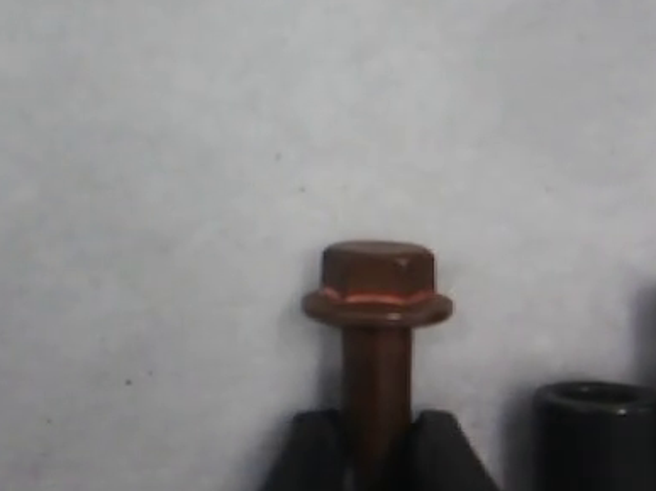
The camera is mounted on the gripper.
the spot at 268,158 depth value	0.11 m.
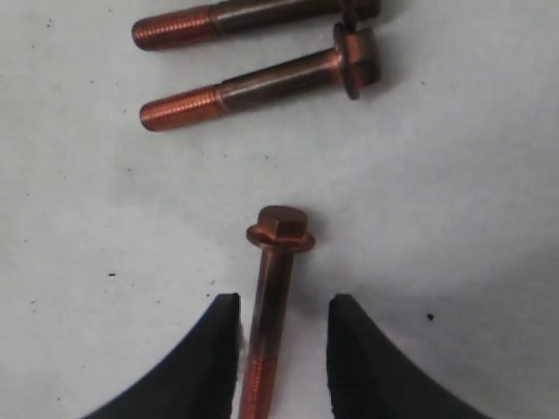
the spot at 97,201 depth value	0.14 m.
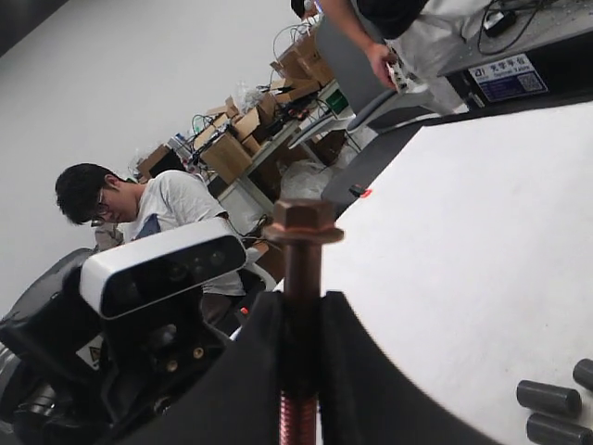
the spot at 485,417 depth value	0.32 m.
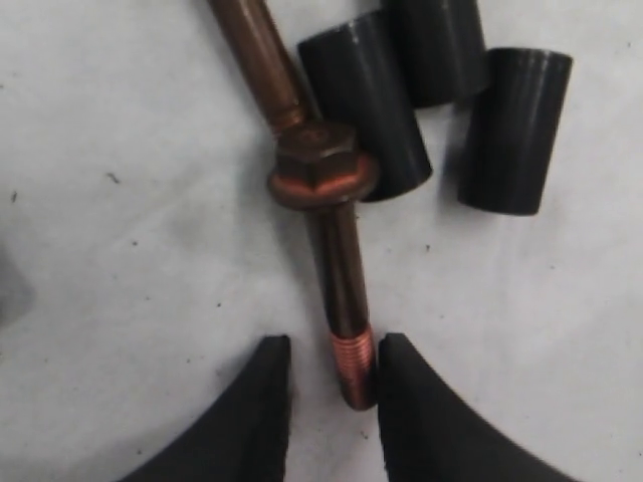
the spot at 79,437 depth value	0.11 m.
